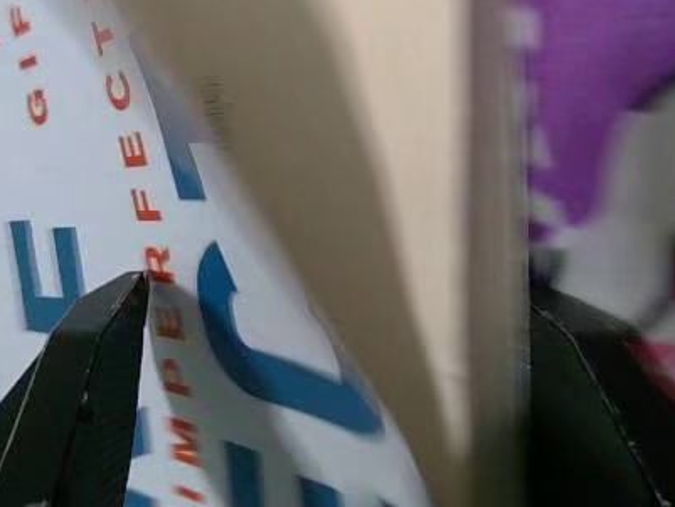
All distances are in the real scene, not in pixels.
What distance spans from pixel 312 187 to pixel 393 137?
0.043 ft

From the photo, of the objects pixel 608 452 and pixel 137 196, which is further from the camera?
pixel 137 196

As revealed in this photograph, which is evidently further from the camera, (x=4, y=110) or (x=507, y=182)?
(x=4, y=110)

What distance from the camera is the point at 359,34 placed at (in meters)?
0.089

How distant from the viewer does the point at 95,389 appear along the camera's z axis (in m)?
0.079

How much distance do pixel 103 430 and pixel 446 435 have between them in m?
0.042

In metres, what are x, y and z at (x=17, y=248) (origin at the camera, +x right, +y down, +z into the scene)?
(-0.062, -0.001, 0.126)

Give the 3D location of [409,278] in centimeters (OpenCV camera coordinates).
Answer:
(0.9, 0.3, 8.8)

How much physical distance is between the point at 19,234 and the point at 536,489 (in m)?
0.098

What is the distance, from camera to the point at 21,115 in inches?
4.54

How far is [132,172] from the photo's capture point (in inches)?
4.06

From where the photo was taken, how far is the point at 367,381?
0.303 feet

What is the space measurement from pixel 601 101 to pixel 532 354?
3.2 cm

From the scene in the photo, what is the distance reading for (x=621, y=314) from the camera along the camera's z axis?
0.085 m

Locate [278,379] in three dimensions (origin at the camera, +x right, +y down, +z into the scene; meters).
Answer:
(-0.009, 0.018, 0.100)

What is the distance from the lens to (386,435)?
0.291 ft

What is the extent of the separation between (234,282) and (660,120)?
0.059 m

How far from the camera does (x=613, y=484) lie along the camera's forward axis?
0.076 meters

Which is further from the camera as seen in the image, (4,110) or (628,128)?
(4,110)

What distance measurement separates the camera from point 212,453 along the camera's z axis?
0.113m

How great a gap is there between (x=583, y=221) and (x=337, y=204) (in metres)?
0.031
